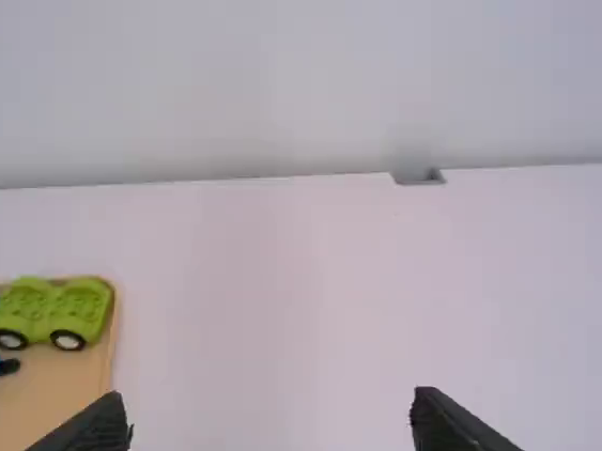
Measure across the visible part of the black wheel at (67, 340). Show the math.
Real size ≈ 2.8 cm
Endpoints: (51, 340), (85, 340)
Apparent size = 85 − 51 = 34 px
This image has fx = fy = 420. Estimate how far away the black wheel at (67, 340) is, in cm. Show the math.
Distance from the camera = focal length × real size ÷ apparent size = 420 × 2.8 ÷ 34 = 34.6 cm
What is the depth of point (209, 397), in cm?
32.9
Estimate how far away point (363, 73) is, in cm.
48.0
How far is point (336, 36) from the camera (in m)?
0.449
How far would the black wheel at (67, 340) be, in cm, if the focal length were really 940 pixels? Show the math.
Distance from the camera = focal length × real size ÷ apparent size = 940 × 2.8 ÷ 34 = 77.4 cm
